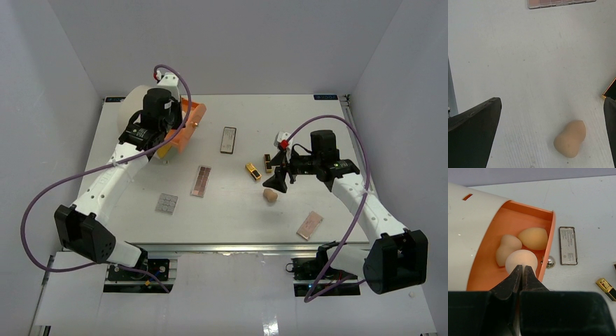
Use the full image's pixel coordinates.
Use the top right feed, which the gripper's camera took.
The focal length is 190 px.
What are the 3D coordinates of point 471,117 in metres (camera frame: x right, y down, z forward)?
(-0.032, 0.018, 0.108)

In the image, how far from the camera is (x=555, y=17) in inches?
13.90

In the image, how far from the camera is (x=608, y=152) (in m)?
0.281

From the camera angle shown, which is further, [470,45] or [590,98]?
[470,45]

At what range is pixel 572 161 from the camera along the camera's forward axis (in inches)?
11.41

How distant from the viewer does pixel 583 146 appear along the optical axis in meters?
0.291

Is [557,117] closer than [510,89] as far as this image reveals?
Yes

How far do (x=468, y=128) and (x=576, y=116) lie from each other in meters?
0.227

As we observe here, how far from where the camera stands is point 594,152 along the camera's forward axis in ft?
0.936

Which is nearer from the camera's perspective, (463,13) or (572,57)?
(572,57)

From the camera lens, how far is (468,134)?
10.5cm

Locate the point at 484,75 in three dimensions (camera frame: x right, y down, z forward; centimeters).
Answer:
(-8.2, -1.5, 35.6)

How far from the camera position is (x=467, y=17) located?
1.293 feet

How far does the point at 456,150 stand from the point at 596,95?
0.253 meters

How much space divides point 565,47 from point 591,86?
8.4 cm

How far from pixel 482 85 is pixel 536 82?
9.7cm

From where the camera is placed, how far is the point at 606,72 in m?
0.309

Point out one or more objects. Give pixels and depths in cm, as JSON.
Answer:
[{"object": "loose sponge", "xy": [570, 139], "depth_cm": 26.7}]
